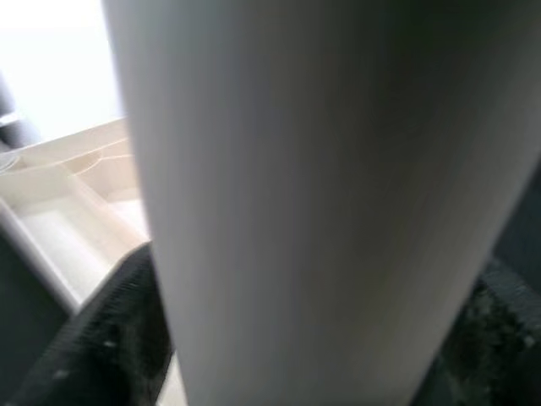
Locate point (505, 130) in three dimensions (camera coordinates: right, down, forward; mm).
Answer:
(31, -9, 45)

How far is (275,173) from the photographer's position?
1.81 inches

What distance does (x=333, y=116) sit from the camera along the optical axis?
4.1cm

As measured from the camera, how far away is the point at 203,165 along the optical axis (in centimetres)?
5.0

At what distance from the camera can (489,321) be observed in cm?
6.3

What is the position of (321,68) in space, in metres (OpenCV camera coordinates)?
(0.006, -0.015, 0.039)

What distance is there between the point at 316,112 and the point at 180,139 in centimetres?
2.1

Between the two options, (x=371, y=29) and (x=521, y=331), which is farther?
(x=521, y=331)

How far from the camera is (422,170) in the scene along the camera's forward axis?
44mm

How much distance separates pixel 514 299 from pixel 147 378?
0.07 meters

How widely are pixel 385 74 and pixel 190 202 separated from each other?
33 mm

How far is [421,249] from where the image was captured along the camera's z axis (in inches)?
2.04

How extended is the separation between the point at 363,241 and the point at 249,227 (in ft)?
0.06

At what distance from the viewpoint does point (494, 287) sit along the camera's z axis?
2.47 inches

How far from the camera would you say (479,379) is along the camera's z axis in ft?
0.21

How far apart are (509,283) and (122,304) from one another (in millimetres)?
71

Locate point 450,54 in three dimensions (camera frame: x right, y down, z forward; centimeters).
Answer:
(2.0, -1.6, 3.8)

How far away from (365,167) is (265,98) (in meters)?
0.01

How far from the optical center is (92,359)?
56 millimetres
